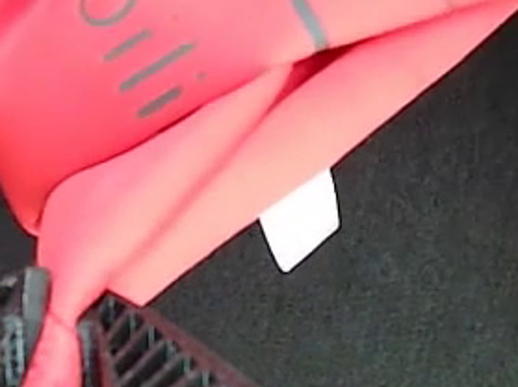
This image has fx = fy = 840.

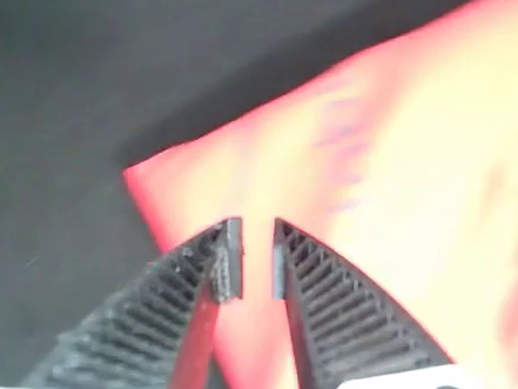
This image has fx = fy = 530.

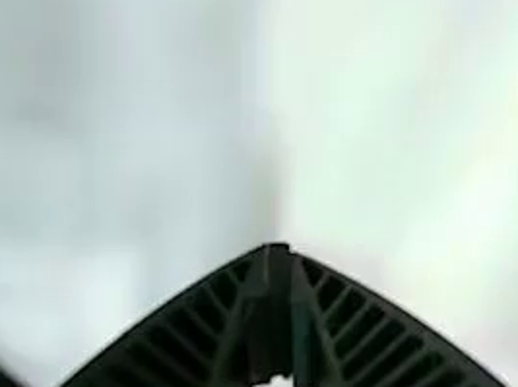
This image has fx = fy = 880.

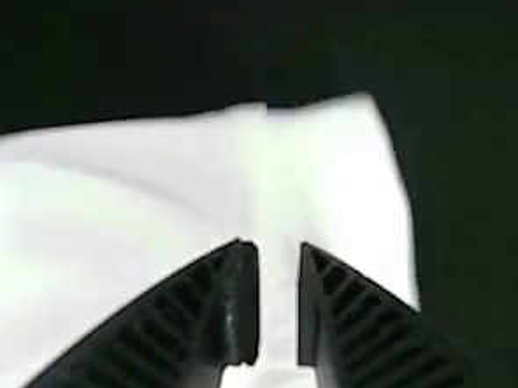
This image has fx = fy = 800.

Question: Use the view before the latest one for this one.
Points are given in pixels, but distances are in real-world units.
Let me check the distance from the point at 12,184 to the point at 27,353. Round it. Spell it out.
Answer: Four centimetres

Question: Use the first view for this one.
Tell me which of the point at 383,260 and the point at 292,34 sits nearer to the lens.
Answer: The point at 292,34

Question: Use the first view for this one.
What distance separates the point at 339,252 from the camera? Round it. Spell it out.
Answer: Twenty-six centimetres

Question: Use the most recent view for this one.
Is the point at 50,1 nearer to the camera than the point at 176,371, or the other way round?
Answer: The point at 176,371

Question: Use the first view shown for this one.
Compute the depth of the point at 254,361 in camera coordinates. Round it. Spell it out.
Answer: Twenty-six centimetres

